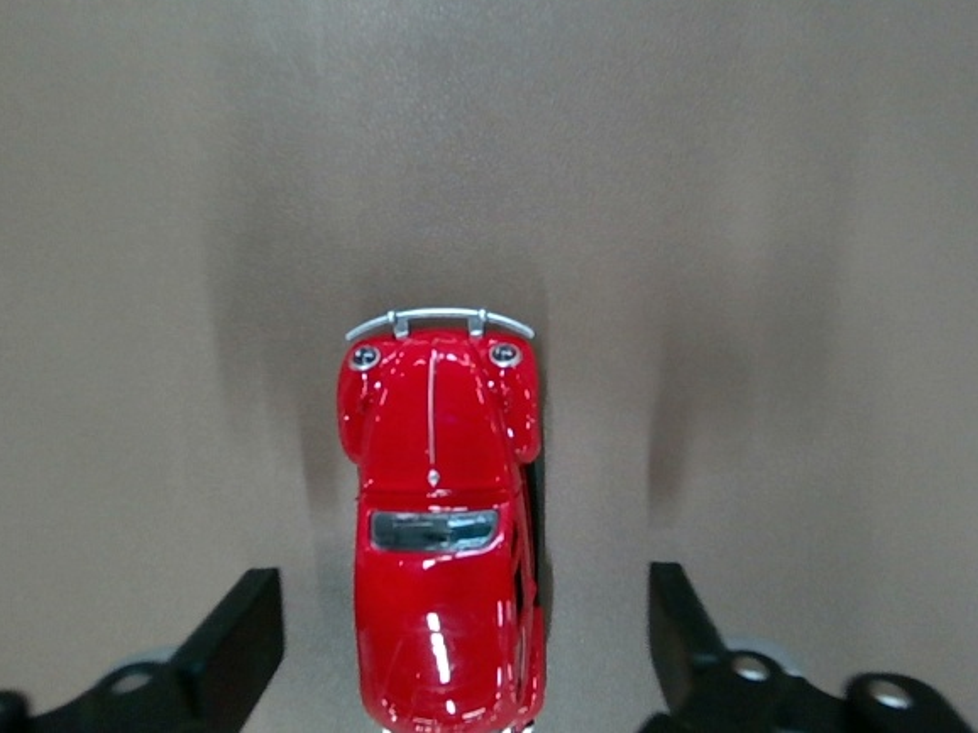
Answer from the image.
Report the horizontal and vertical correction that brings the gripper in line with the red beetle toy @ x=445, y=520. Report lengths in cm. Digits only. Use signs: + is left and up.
[+0.3, +2.6]
